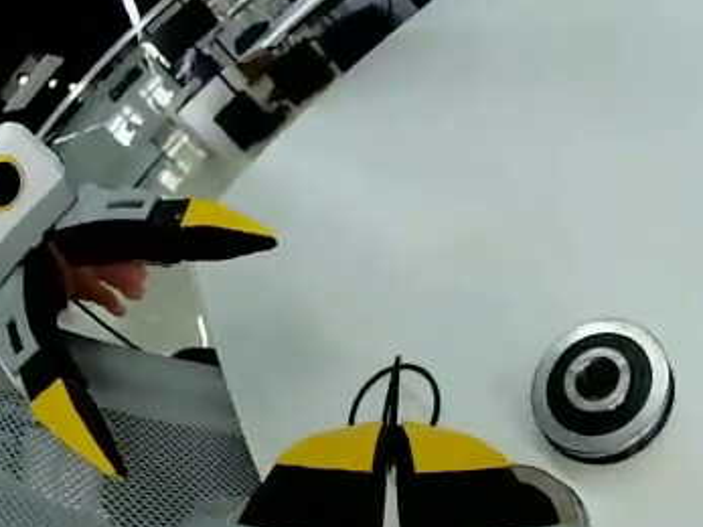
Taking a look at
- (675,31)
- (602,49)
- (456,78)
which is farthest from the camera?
(456,78)

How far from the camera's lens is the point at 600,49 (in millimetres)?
224

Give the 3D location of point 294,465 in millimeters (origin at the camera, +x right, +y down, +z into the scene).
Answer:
(-13, 43, 84)

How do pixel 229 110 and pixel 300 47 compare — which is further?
pixel 229 110

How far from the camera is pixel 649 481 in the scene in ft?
0.298

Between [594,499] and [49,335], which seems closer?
[594,499]

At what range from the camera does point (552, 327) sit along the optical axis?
0.478ft

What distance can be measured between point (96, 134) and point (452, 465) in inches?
195.95

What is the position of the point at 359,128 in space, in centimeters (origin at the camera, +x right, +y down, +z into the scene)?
(0.6, -12.4, 38.4)

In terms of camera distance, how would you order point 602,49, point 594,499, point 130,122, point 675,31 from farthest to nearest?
1. point 130,122
2. point 602,49
3. point 675,31
4. point 594,499

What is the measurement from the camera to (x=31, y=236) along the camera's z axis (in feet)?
0.608

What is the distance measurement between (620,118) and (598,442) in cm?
16.6

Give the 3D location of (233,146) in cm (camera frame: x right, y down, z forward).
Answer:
(-102.0, -96.9, 348.0)

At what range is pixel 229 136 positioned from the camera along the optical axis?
3.430 metres

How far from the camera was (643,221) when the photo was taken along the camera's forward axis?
142 mm

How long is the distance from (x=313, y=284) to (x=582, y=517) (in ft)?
0.666

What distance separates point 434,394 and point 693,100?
0.189 m

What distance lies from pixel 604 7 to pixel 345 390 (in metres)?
0.334

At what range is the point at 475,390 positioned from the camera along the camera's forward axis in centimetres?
15.1

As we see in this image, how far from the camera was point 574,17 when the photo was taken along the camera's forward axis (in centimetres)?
27.2

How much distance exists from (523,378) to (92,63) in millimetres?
5255

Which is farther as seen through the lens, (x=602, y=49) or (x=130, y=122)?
(x=130, y=122)

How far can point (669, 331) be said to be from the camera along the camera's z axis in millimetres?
112
